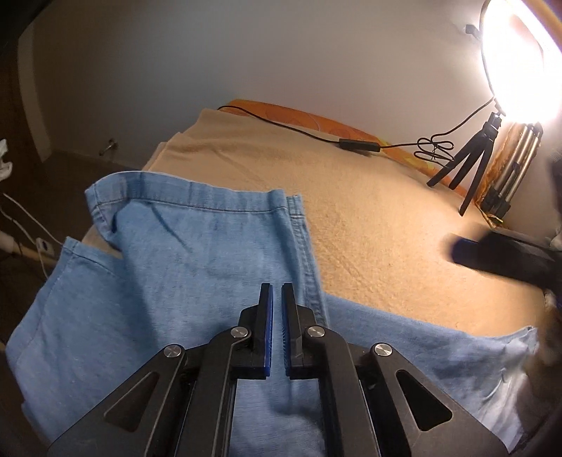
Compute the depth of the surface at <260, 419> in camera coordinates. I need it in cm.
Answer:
Estimated at 10.1 cm.
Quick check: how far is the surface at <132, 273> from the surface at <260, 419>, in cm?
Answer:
Looks like 13.7 cm.
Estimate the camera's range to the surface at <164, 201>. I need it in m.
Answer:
I'd estimate 0.183 m.
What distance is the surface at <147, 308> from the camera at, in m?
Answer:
That's 0.123 m.
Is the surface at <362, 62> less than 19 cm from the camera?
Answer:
No
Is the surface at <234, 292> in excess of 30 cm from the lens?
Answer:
No
